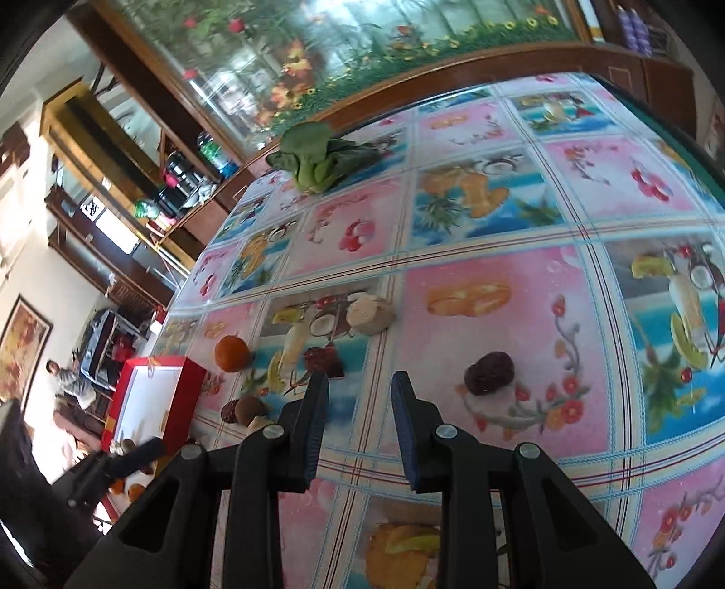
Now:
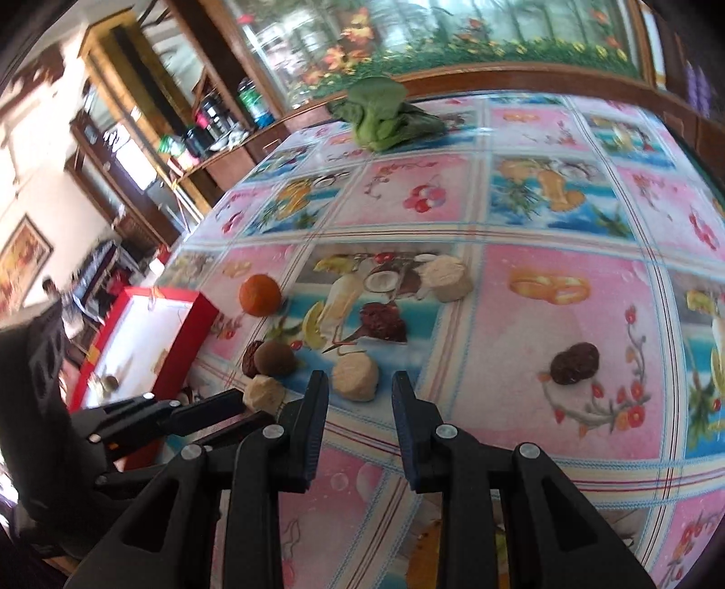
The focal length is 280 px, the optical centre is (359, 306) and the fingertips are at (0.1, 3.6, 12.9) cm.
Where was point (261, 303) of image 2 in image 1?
[233, 361]
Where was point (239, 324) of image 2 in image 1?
[223, 379]
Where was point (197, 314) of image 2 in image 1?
[187, 377]
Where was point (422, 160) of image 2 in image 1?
[356, 194]
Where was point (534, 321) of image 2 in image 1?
[452, 337]
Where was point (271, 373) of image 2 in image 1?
[246, 418]
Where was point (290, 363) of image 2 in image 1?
[261, 409]
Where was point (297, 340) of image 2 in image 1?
[264, 387]
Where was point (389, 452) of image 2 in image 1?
[338, 470]
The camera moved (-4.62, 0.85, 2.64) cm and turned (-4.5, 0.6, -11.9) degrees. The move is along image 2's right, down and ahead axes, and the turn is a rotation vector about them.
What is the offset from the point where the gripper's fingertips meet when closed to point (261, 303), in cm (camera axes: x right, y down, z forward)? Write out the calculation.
In image 1: (233, 361)
Lens distortion: too large to triangulate
Depth ~ 19.6 cm
Right of the camera ~ -7.2 cm
Down from the camera ~ -0.2 cm
Offset = (right, down, depth) - fingertips = (-7.2, -0.2, 19.6) - (0.1, 3.6, 12.9) = (-7.3, -3.8, 6.7) cm
Is that point where the fingertips would close? no
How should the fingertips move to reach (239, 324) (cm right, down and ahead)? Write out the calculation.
In image 1: (223, 379)
Lens distortion: too large to triangulate
Depth ~ 22.2 cm
Right of the camera ~ -10.2 cm
Down from the camera ~ 1.5 cm
Offset = (right, down, depth) - fingertips = (-10.2, 1.5, 22.2) - (0.1, 3.6, 12.9) = (-10.3, -2.1, 9.3) cm
Is that point where the fingertips would close? no
